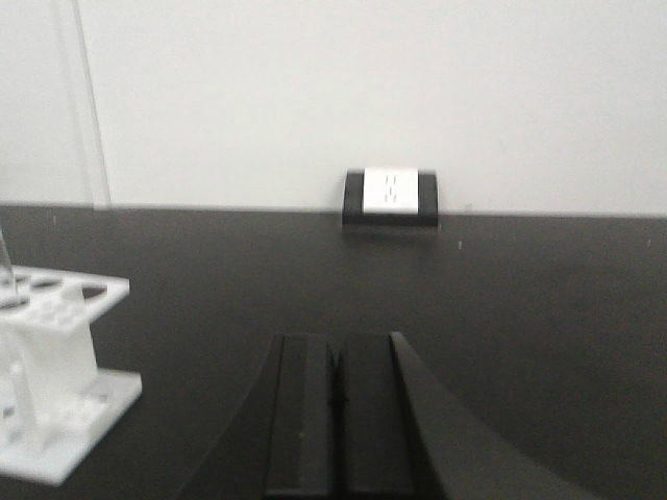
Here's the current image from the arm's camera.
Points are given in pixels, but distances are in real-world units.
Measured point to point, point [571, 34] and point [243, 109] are 20.2 inches apart.
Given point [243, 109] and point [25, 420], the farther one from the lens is point [243, 109].
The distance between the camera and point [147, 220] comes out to 33.5 inches.
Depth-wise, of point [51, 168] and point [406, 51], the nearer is point [406, 51].
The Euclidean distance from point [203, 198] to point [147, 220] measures 4.2 inches.
